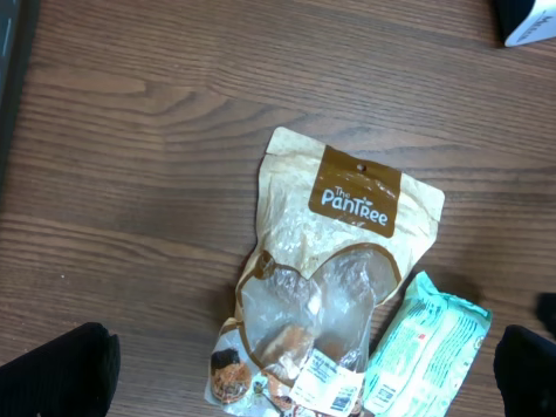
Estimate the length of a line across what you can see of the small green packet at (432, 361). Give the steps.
Actual span ≈ 7.5 cm
Opposite edges: (383, 336), (464, 378)
Span in pixels = √((464 − 383)² + (378 − 336)²) = 91 px
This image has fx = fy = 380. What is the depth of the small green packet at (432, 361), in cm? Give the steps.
Distance = focal length × actual span / span in pixels = 380 × 7.5 / 91 = 31.3 cm
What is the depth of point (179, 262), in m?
0.31
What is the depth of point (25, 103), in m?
0.30
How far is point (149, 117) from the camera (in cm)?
30.5
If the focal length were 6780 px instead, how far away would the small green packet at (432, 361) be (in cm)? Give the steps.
Distance = focal length × actual span / span in pixels = 6780 × 7.5 / 91 = 558.8 cm
